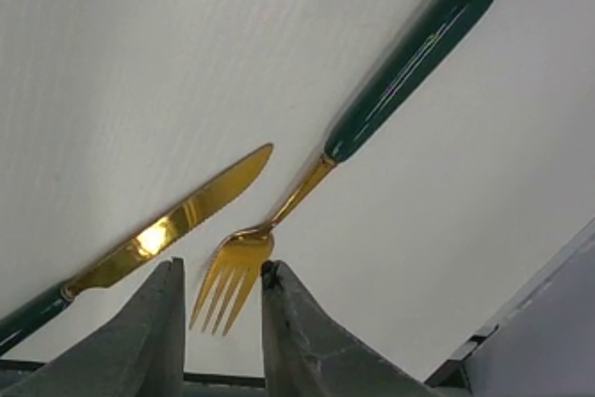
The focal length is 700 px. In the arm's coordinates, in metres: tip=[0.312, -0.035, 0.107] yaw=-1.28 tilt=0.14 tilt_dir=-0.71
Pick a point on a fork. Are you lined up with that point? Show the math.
Fork: at (464, 2)
Going straight down, the gripper lands at: (187, 21)
Gap right in the picture ≈ 0.084 m
Gap up in the picture ≈ 0.007 m
Picture right, in the arm's axes = (cos(yaw), sin(yaw)) = (cos(-1.28), sin(-1.28)) = (0.287, -0.958)
Picture up, in the arm's axes = (-sin(yaw), cos(yaw)) = (0.958, 0.287)
Move = gap right · picture right + gap up · picture up = 0.084 · (0.287, -0.958) + 0.007 · (0.958, 0.287) = (0.031, -0.078) m
New position = tip + move = (0.312, -0.035) + (0.031, -0.078) = (0.343, -0.113) m
Length of the move = √(0.031² + (-0.078)²) = 0.084 m
Lined up (within 0.02 m)? 0.084 ≥ 0.02, so no
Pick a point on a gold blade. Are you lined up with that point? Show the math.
Gold blade: at (225, 187)
Going straight down, the gripper lands at: (187, 21)
Gap right in the picture ≈ 0.012 m
Gap up in the picture ≈ -0.076 m
Picture right, in the arm's axes = (cos(yaw), sin(yaw)) = (cos(-1.28), sin(-1.28)) = (0.287, -0.958)
Picture up, in the arm's axes = (-sin(yaw), cos(yaw)) = (0.958, 0.287)
Move = gap right · picture right + gap up · picture up = 0.012 · (0.287, -0.958) + (-0.076) · (0.958, 0.287) = (-0.069, -0.033) m
New position = tip + move = (0.312, -0.035) + (-0.069, -0.033) = (0.243, -0.068) m
Length of the move = √((-0.069)² + (-0.033)²) = 0.076 m
Lined up (within 0.02 m)? 0.076 ≥ 0.02, so no
